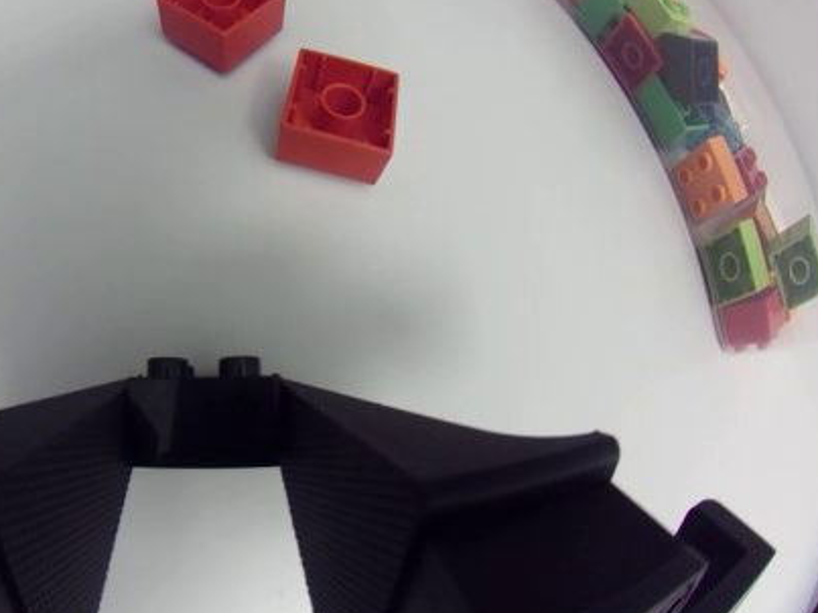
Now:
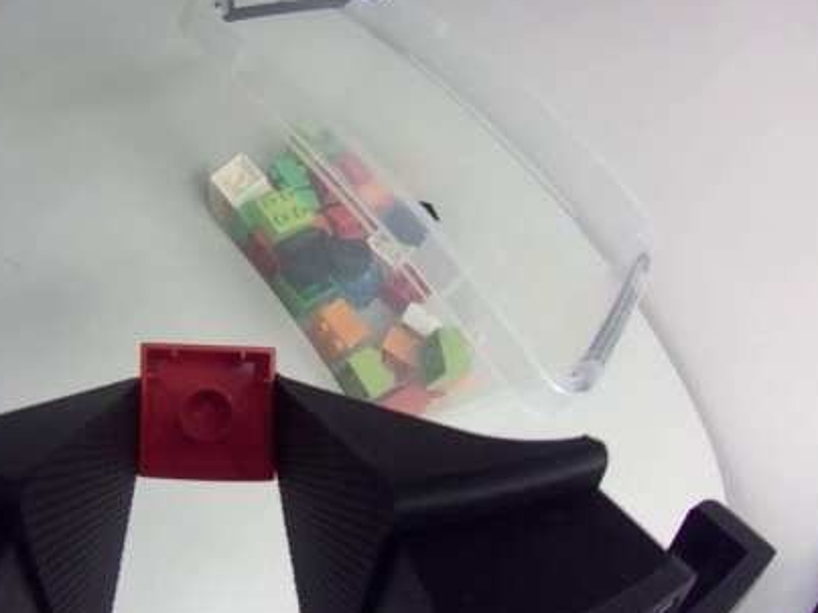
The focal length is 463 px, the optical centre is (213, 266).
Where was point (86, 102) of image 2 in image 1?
out of view
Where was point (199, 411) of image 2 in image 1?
moved
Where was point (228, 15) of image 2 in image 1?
out of view
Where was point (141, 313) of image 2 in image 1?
[479, 54]
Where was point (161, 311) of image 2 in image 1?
[507, 63]
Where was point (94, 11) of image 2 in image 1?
out of view
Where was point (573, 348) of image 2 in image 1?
out of view
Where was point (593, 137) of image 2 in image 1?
out of view
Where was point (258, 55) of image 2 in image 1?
out of view
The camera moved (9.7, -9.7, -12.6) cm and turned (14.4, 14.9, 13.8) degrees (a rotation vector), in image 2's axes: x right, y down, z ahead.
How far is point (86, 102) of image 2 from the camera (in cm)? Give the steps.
In image 1: out of view, so can't triangulate
Estimated depth ≈ 43.9 cm
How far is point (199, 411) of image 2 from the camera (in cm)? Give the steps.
In image 1: it moved, so can't triangulate
Estimated depth ≈ 9.9 cm
